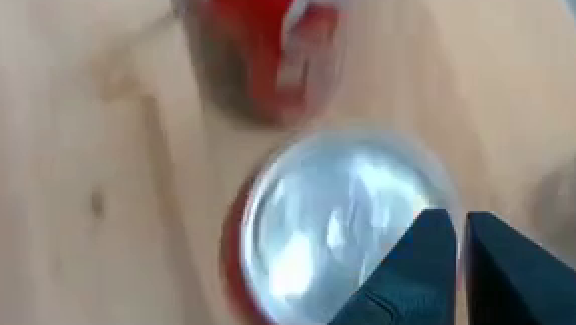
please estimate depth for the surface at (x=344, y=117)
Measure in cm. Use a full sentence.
From the lens, the surface at (x=344, y=117) is about 30.3 cm away.
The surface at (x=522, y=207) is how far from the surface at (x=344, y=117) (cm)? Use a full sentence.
The direct distance between the surface at (x=344, y=117) and the surface at (x=522, y=207) works out to 9.3 cm.
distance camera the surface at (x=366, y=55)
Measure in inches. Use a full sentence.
The surface at (x=366, y=55) lies at roughly 12.3 in from the camera.
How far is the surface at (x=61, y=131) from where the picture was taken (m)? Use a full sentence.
The range from the camera to the surface at (x=61, y=131) is 0.454 m.
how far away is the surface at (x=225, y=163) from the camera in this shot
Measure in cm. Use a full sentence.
The camera sees the surface at (x=225, y=163) at a depth of 29.5 cm.
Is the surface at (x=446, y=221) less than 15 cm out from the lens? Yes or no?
Yes.
